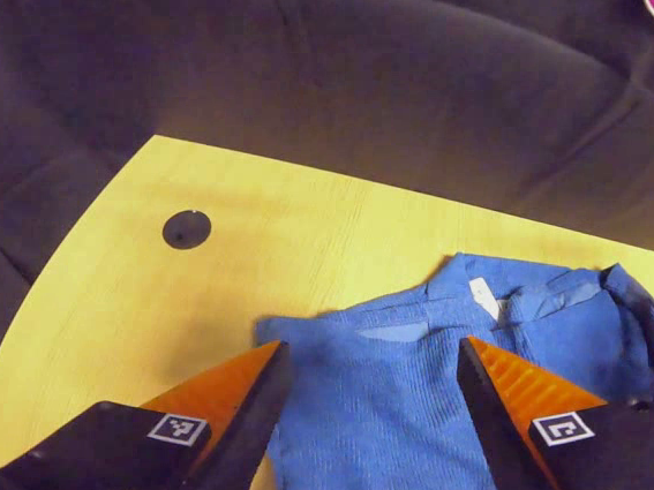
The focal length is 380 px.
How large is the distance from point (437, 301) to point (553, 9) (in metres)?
0.310

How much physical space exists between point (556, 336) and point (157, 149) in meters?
0.548

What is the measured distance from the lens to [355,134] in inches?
13.94

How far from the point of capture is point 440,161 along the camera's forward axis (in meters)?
0.362

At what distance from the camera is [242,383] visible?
11.6 cm

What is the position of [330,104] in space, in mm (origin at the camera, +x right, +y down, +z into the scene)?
(1, -149, 323)

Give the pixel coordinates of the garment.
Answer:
(384, 417)

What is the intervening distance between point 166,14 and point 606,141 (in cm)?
42.9

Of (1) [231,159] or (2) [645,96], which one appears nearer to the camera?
(2) [645,96]

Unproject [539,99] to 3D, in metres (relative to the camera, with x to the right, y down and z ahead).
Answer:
(0.176, -0.137, 0.249)

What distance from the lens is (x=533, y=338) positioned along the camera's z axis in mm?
321

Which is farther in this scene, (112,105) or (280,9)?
(112,105)

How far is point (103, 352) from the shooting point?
1.068ft

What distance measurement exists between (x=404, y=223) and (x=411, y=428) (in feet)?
0.834

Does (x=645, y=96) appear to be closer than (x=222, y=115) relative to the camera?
Yes

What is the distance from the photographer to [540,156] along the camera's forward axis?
0.305 meters

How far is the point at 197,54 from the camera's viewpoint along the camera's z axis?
289 millimetres

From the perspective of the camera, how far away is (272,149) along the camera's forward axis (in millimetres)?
409
